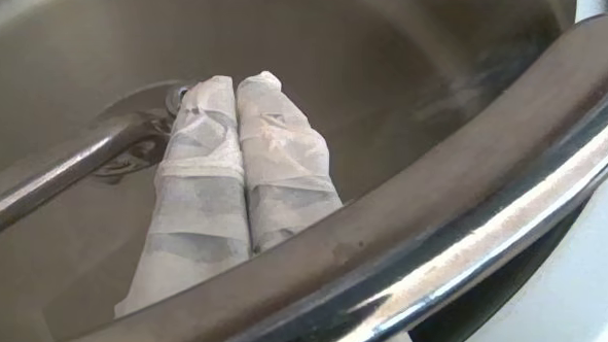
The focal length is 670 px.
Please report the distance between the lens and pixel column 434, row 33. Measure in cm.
Its depth is about 29.2 centimeters.

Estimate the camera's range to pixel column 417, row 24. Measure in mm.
That's 303 millimeters.

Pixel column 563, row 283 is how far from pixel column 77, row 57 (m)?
The distance is about 0.295 meters.

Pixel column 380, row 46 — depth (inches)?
Close to 12.5 inches.

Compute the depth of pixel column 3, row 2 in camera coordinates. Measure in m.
Roughly 0.339 meters.

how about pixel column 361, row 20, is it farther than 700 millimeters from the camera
nope

